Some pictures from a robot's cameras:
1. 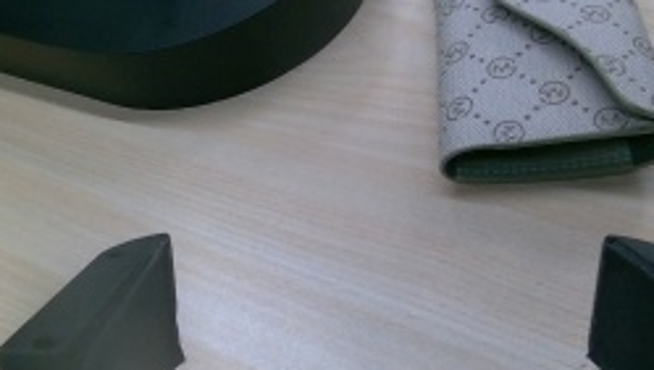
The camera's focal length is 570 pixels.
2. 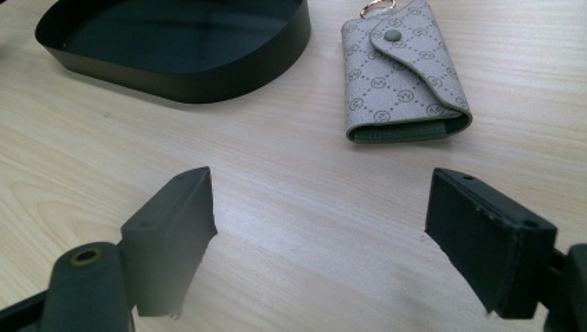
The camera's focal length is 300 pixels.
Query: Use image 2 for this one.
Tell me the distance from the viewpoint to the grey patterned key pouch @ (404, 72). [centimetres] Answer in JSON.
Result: {"value_cm": 17.3}
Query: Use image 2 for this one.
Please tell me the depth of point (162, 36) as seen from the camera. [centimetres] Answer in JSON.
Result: {"value_cm": 29.6}
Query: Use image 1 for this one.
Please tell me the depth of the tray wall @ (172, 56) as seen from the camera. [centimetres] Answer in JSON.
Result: {"value_cm": 21.0}
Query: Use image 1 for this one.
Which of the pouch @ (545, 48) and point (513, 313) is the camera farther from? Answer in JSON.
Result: {"value": "pouch @ (545, 48)"}
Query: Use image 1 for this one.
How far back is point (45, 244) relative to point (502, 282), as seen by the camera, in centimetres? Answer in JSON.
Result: {"value_cm": 4.6}
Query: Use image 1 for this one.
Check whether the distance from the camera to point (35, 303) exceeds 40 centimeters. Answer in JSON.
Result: {"value": false}
